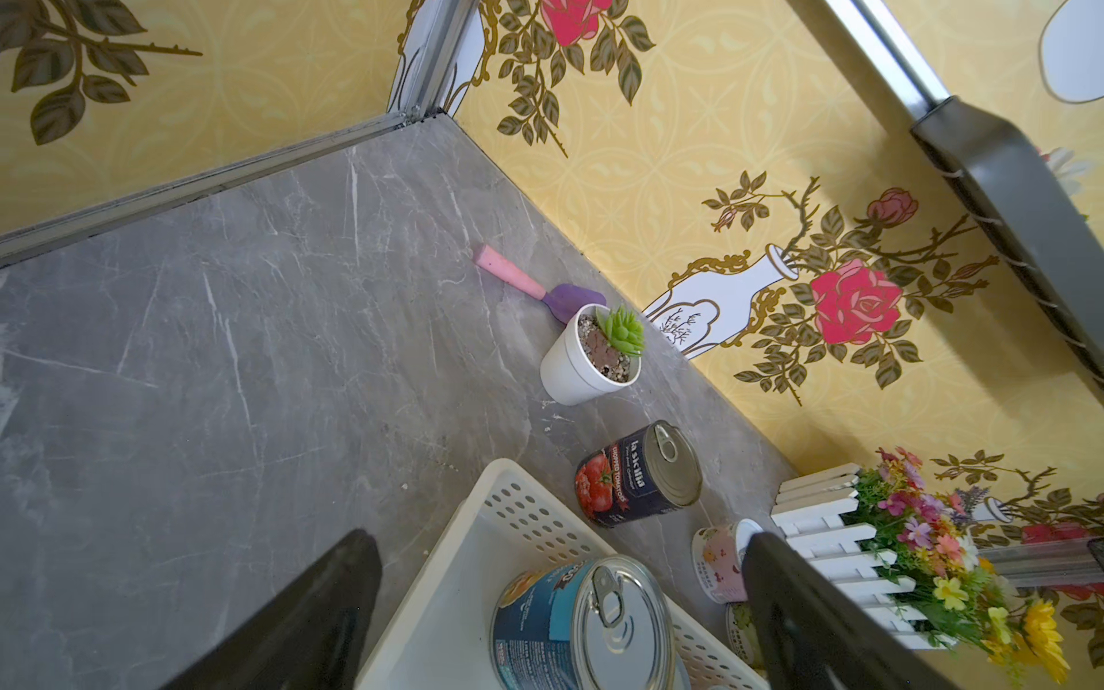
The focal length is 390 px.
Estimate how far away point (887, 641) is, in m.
0.063
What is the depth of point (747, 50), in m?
0.437
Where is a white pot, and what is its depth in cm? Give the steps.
Pixel: (572, 382)
Edge pixels: (564, 329), (605, 393)
Size in the image = sqrt((605 - 564)^2 + (393 - 329)^2) = 76 px
True size ≈ 7.4 cm
Distance from the camera = focal length * true size / size in the image = 390 * 7.4 / 76 = 38.0 cm
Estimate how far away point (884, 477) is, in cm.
50.7
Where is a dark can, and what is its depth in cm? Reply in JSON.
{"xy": [638, 480], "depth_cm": 34.0}
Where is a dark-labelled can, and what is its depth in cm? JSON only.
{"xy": [580, 628], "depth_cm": 22.9}
